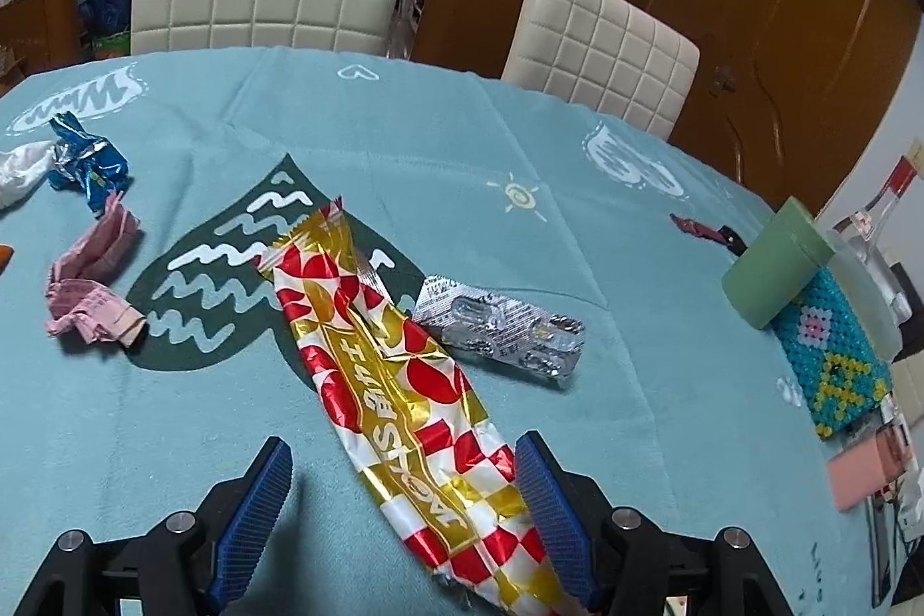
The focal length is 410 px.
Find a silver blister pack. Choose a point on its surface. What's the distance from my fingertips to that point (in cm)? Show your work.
Where the fingertips would meet: pixel (406, 447), depth ≈ 12.9 cm
Silver blister pack: pixel (503, 338), depth ≈ 16.1 cm
Ahead = object depth − fingertip depth = 16.1 − 12.9 = 3.2 cm
Right of the fingertips ≈ 3.9 cm
Down from the fingertips ≈ -3.5 cm
Straight-line distance = √(ahead² + right² + down²) = √(3.2² + 3.9² + (-3.5)²) = 6.1 cm
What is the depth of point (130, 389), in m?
0.13
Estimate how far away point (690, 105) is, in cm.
109.2
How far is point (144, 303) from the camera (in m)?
0.16
